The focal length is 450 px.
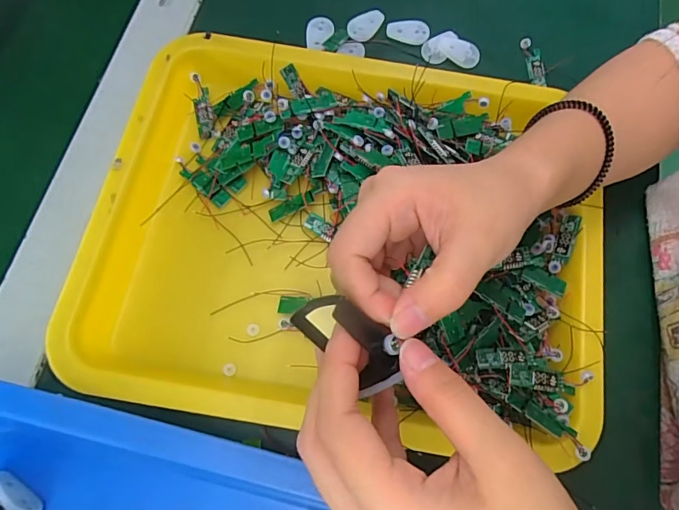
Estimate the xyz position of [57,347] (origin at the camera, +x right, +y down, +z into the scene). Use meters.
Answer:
(-0.164, 0.054, 0.279)

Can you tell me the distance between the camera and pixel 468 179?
0.627 ft

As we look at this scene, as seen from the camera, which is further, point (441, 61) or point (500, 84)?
point (441, 61)

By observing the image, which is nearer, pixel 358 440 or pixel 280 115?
pixel 358 440

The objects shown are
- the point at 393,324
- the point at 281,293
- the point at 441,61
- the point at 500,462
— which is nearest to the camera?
the point at 500,462

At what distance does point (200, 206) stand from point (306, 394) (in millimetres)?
153

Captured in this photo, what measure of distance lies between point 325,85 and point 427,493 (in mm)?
293

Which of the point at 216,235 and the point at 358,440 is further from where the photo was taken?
the point at 216,235

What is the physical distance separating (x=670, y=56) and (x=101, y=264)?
0.379m

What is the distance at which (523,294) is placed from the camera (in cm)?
28.7

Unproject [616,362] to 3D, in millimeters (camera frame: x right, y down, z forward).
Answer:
(188, 73, 293)

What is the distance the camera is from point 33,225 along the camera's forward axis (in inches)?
13.13

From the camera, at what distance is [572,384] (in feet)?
0.853

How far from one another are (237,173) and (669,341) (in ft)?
1.013

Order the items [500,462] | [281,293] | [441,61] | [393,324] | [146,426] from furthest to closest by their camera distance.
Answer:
[441,61] → [281,293] → [146,426] → [393,324] → [500,462]

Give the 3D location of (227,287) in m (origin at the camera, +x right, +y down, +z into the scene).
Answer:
(-0.075, 0.022, 0.314)

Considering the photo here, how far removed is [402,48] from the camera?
0.380 metres

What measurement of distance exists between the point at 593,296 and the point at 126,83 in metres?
0.382

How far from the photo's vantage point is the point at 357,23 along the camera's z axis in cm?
38.4

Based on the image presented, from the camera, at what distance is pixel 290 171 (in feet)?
1.065

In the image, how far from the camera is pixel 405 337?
0.176 meters

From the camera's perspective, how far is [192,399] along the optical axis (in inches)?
10.53

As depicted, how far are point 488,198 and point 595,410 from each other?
0.514ft
